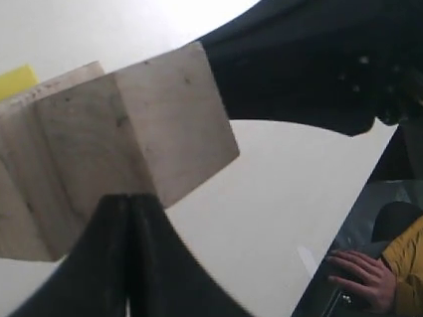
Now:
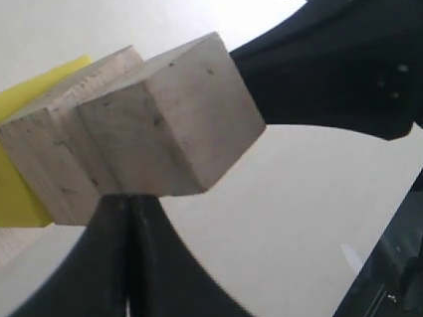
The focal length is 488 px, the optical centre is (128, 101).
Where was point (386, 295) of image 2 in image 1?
[341, 296]
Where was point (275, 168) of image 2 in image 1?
[232, 172]
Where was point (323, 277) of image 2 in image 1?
[280, 281]
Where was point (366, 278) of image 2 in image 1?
[321, 280]
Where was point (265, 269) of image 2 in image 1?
[221, 277]
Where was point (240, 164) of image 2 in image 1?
hidden
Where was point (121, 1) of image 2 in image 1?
out of view
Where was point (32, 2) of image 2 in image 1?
out of view
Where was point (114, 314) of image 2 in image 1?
on the gripper
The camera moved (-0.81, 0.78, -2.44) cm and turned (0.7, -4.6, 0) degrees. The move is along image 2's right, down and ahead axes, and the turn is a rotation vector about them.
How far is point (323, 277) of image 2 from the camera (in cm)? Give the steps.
Same point in image 1: (280, 281)
Lens distortion: small
Corrected for the turn = (280, 281) rotated by (-0.7, 4.6, 0) degrees = (325, 293)
Shift in y = 293 - 277 = 16 px
Pixels from centre = 293 - 101 = 192 px
Depth = (focal length * move down - pixels from centre * move ahead) / shift = (488 * 0.78 - 192 * (-2.44)) / 16 = (380.64 - (-468.48)) / 16 = 849.12 / 16 = 53.1 cm
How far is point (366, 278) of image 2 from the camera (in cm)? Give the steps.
Same point in image 1: (321, 280)
Lens distortion: small
Corrected for the turn = (321, 280) rotated by (-0.7, 4.6, 0) degrees = (369, 293)
Shift in y = 293 - 278 = 15 px
Pixels from centre = 293 - 101 = 192 px
Depth = (focal length * move down - pixels from centre * move ahead) / shift = (488 * 0.78 - 192 * (-2.44)) / 15 = (380.64 - (-468.48)) / 15 = 849.12 / 15 = 56.6 cm
